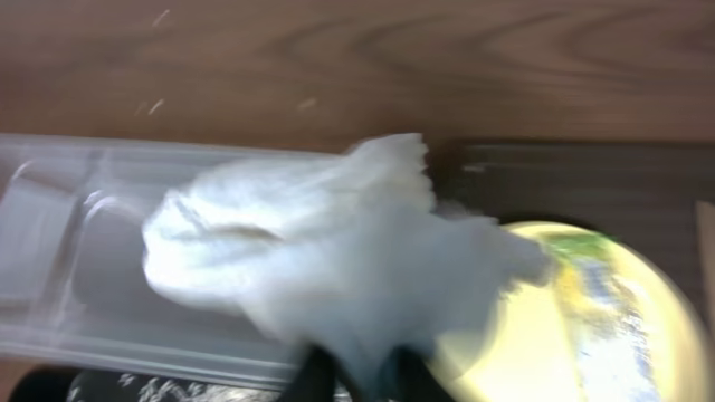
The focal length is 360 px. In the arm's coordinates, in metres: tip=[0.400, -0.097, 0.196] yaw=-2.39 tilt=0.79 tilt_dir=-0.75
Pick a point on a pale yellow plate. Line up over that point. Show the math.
Pale yellow plate: at (522, 370)
Spot straight below the gripper: (376, 327)
Error right in the image ≈ 0.107 m
Error up in the image ≈ -0.030 m
Image right, in the arm's axes = (cos(yaw), sin(yaw)) = (cos(-2.39), sin(-2.39)) = (-0.731, -0.683)
Image up, in the arm's axes = (-sin(yaw), cos(yaw)) = (0.683, -0.731)
Move = error right × image right + error up × image up = 0.107 × (-0.731, -0.683) + (-0.030) × (0.683, -0.731) = (-0.099, -0.051) m
Target = tip + move = (0.400, -0.097) + (-0.099, -0.051) = (0.301, -0.148) m
Length of the move = √((-0.099)² + (-0.051)²) = 0.111 m
Lined up before the move (within 0.02 m)? 0.111 ≥ 0.02, so no
